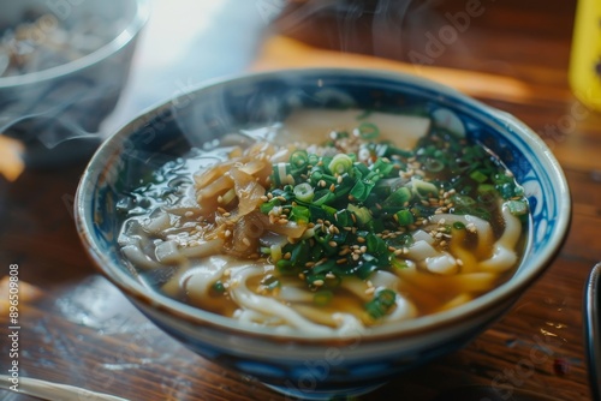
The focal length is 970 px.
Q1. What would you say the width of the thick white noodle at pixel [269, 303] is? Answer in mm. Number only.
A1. 7

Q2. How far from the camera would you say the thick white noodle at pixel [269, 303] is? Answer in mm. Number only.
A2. 366

